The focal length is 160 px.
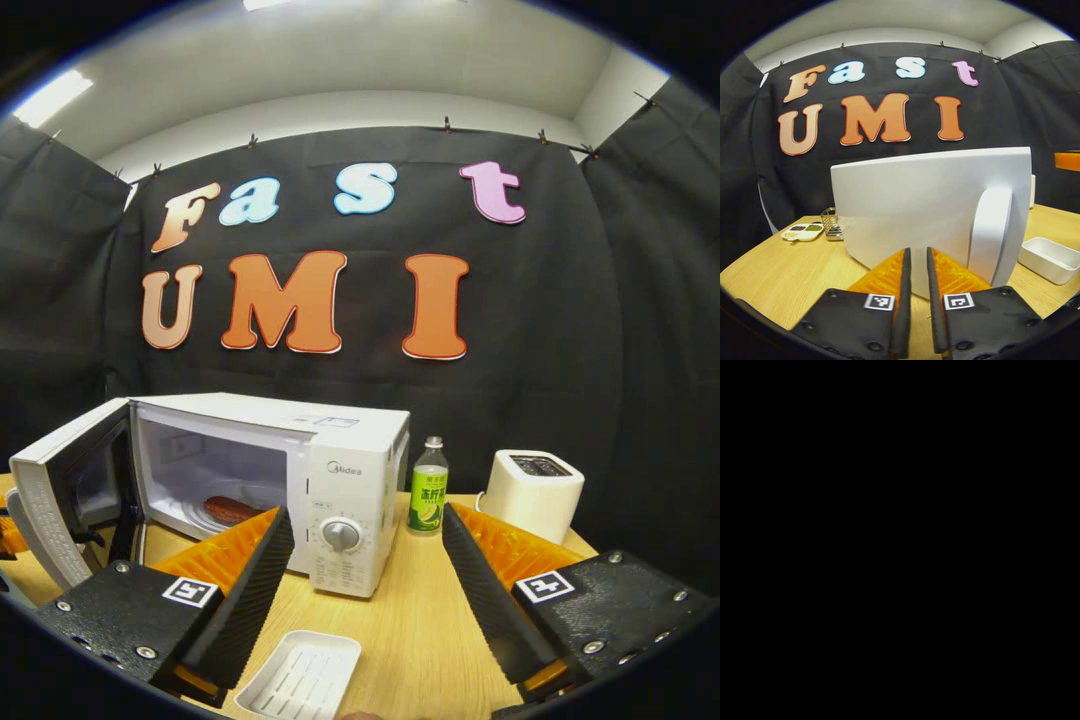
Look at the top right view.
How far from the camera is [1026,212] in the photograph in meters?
0.093

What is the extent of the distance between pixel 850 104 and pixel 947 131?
1.848ft

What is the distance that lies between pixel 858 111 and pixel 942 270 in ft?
2.886

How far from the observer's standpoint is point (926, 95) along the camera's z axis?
31.28 inches

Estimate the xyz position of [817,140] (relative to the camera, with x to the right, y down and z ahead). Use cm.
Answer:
(-45.4, -24.7, 77.7)

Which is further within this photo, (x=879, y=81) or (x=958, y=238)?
(x=879, y=81)

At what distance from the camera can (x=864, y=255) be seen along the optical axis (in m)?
0.281

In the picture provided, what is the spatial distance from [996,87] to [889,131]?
85.4 cm

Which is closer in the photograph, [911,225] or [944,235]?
[944,235]

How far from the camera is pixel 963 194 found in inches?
4.98

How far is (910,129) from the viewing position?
0.813 m

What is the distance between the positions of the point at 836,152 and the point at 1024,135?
1.148 m

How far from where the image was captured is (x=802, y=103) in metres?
0.726

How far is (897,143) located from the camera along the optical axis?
82.0 centimetres

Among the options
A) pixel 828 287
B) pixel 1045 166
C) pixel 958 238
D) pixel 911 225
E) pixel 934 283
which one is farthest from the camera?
pixel 1045 166

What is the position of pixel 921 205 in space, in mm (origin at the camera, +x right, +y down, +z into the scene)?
(22, 29, 158)

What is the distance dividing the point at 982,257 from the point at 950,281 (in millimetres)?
32

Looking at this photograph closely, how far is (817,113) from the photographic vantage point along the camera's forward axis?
0.747m

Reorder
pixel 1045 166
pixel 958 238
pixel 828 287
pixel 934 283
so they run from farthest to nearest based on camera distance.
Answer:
1. pixel 1045 166
2. pixel 828 287
3. pixel 958 238
4. pixel 934 283

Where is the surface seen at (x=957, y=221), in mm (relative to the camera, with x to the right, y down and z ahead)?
(50, 41, 131)

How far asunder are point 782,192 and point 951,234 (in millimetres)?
1075

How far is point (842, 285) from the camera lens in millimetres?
240

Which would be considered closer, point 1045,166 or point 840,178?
point 840,178
